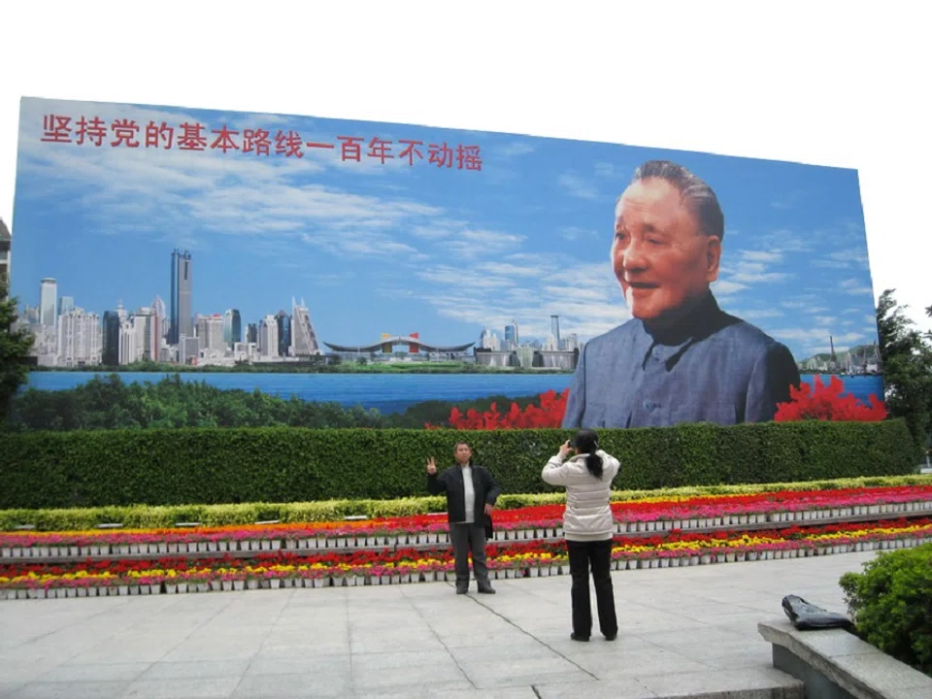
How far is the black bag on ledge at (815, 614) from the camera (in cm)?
453.5
